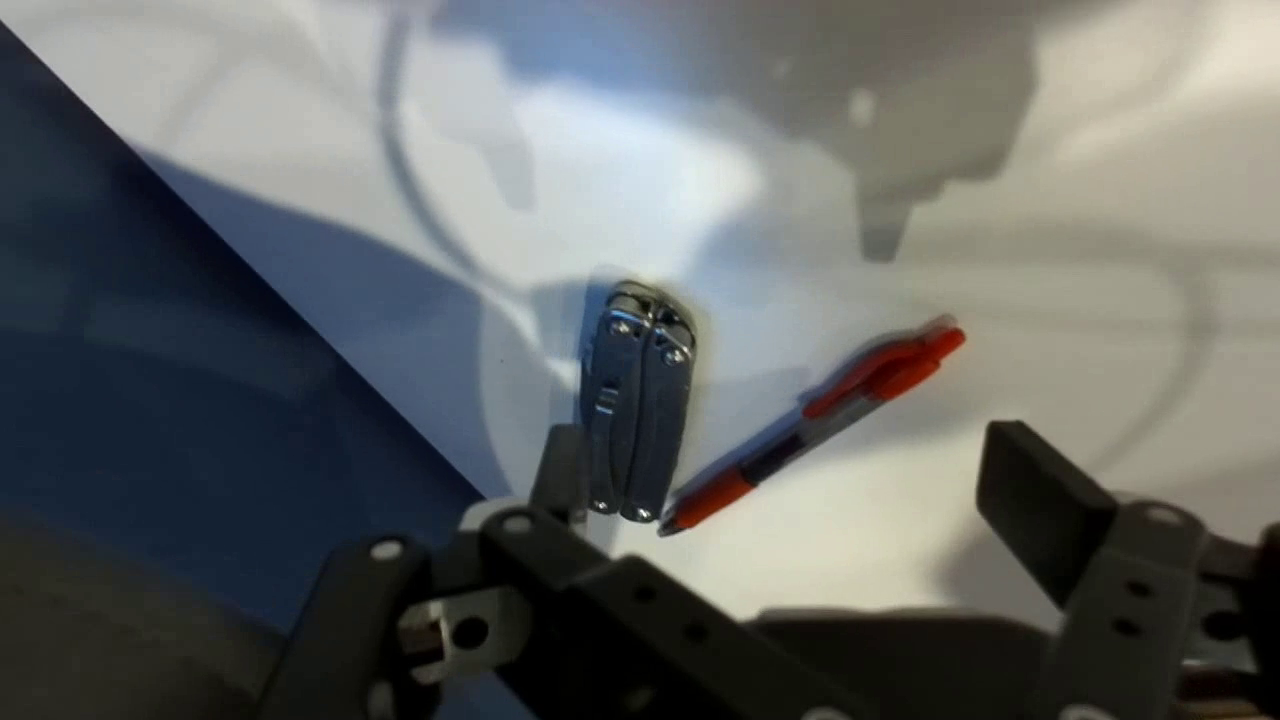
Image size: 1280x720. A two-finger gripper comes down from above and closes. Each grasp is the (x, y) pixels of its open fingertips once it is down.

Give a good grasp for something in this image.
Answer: [[555, 387], [720, 420]]

